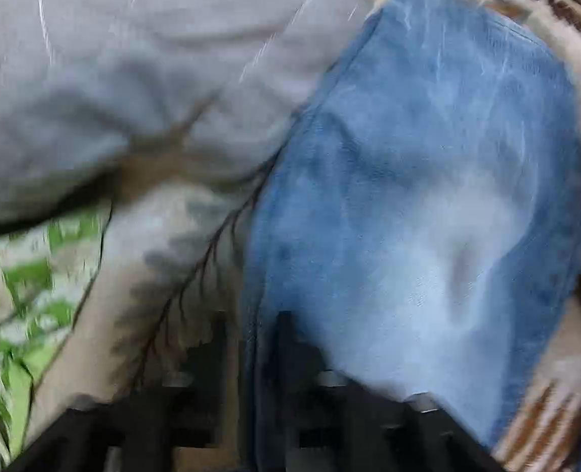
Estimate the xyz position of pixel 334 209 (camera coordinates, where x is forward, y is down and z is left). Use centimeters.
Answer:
(12.2, -1.0, -1.7)

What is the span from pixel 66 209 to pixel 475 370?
0.236 m

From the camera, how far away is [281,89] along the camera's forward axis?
0.408 feet

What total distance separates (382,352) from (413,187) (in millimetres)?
69

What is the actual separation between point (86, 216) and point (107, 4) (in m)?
0.133

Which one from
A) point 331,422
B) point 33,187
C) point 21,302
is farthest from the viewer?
point 21,302

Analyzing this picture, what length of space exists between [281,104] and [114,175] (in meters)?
0.128

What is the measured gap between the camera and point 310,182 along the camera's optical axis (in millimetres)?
123

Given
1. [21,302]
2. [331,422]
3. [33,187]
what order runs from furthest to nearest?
[21,302]
[33,187]
[331,422]

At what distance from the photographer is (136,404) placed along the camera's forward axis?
6.3 cm

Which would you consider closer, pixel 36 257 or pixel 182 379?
pixel 182 379

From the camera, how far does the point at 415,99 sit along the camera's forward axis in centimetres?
13.5

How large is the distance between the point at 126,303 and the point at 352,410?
142mm

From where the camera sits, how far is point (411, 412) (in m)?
0.065

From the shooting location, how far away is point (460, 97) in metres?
0.137

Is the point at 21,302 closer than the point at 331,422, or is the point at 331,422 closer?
the point at 331,422

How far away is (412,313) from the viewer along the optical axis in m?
0.113

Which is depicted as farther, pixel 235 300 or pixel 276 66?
pixel 235 300

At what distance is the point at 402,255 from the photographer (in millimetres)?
119

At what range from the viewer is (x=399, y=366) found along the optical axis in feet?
0.349

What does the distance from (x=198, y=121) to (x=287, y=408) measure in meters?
0.116

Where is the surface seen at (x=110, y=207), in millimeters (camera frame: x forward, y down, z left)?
(178, -20, 117)

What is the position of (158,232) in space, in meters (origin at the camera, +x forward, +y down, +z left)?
(0.168, -0.002, 0.076)
